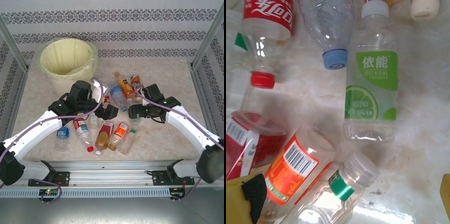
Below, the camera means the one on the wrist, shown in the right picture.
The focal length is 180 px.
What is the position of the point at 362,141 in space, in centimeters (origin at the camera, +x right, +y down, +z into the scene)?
(3.2, 3.9, 24.3)

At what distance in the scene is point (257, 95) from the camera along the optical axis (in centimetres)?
30.0

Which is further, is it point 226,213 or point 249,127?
point 249,127

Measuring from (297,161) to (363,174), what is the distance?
7.4cm

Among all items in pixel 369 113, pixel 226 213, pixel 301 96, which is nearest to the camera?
pixel 226 213

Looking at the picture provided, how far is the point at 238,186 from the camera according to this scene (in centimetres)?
7.9

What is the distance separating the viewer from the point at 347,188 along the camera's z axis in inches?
7.76

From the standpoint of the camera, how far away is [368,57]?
19.0 centimetres

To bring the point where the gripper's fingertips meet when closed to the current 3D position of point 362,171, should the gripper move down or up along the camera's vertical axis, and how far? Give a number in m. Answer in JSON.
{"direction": "down", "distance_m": 0.028}

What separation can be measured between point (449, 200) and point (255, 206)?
92 mm

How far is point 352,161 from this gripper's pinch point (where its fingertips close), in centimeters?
11.4

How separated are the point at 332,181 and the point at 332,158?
25 millimetres

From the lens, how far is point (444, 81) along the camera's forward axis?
21.5 cm

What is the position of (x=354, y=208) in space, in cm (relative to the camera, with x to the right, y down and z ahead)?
(2.1, 12.8, 24.0)

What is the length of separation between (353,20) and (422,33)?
90 mm

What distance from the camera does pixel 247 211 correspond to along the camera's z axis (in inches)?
3.23

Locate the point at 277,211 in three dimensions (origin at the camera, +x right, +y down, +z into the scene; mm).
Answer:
(-78, 128, 239)

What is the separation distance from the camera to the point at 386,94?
0.183 metres

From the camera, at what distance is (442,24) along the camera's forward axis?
0.220 m

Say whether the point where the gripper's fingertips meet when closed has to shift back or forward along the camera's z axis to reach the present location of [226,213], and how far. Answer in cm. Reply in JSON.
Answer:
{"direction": "back", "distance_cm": 2.3}

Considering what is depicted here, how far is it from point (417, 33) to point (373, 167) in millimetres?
177

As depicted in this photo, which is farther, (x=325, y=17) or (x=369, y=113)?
(x=325, y=17)

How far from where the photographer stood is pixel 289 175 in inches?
8.11

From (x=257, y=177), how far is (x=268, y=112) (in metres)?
0.216

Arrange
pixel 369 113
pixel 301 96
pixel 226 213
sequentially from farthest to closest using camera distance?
pixel 301 96, pixel 369 113, pixel 226 213

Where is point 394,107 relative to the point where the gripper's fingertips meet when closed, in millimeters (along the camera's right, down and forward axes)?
(51, -41, 93)
